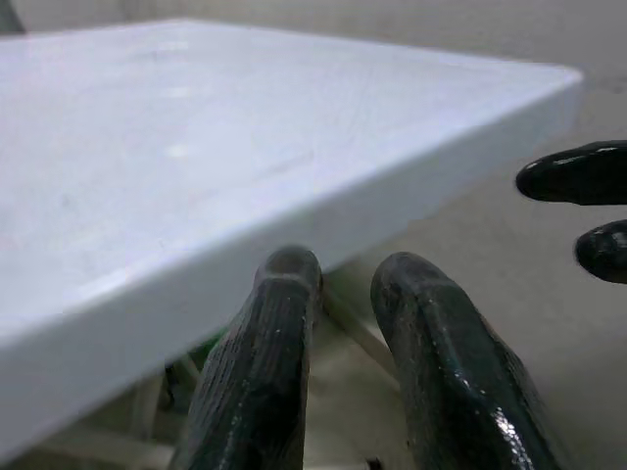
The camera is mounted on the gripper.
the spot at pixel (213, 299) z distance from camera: 14.4 centimetres
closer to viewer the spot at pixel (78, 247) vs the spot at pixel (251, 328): the spot at pixel (251, 328)
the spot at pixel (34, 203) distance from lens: 18.7 centimetres
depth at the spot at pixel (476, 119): 21.9 centimetres
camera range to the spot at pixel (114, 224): 16.6 centimetres
